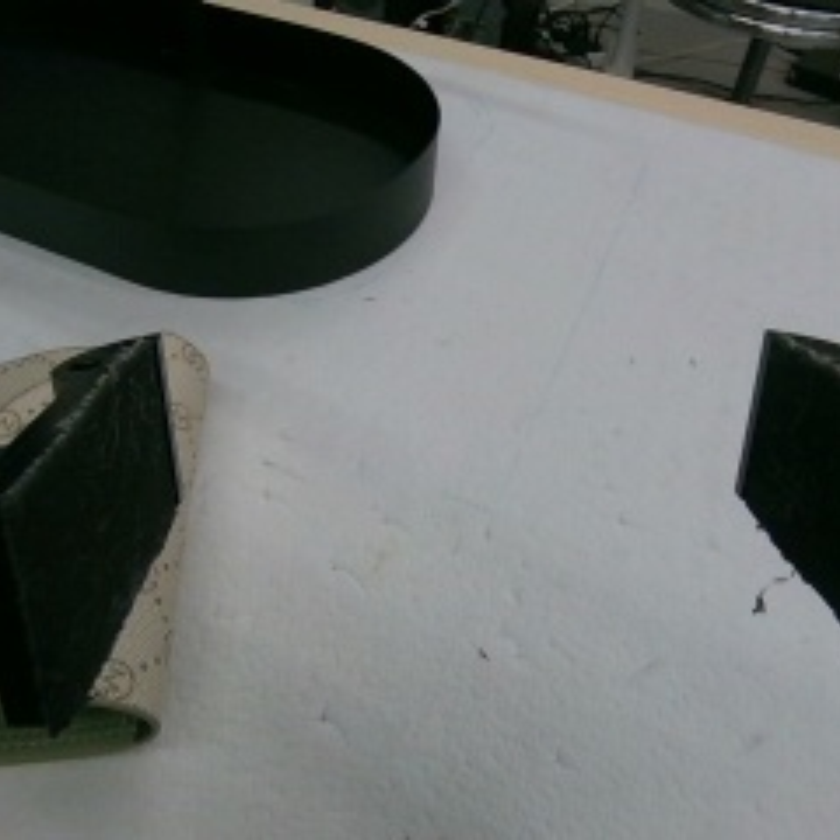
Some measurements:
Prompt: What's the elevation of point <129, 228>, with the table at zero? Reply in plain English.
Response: Point <129, 228> is 0.9 inches above the table.

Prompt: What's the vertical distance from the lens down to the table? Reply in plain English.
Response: The lens's height over the table is 6.9 inches.

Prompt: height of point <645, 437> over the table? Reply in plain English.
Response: Point <645, 437> is 0.0 inches above the table.

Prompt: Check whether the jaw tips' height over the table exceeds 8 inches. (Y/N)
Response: N

